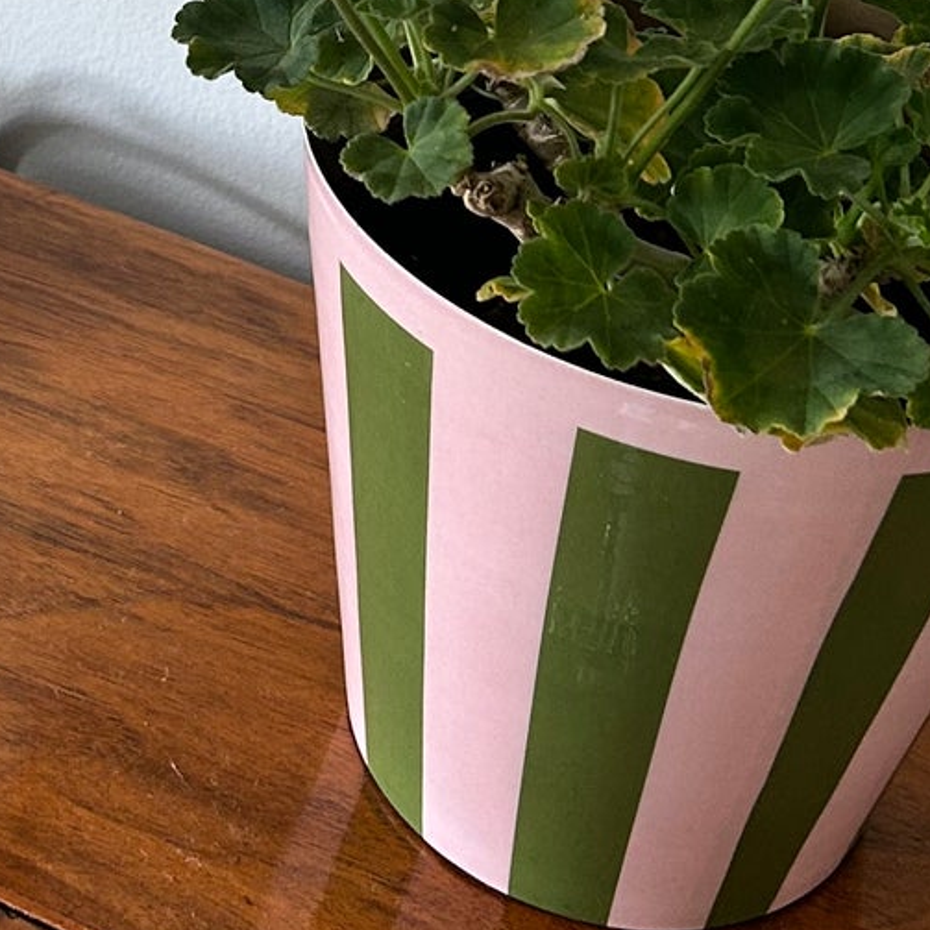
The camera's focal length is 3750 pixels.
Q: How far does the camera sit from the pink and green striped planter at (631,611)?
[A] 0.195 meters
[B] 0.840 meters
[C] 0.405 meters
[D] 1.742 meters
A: [B]
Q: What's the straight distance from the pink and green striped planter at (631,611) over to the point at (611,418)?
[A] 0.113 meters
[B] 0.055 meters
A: [B]
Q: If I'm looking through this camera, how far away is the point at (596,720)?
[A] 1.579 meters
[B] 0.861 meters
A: [B]
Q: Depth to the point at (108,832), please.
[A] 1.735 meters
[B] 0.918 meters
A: [B]
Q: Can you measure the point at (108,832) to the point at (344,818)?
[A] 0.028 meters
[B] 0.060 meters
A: [B]
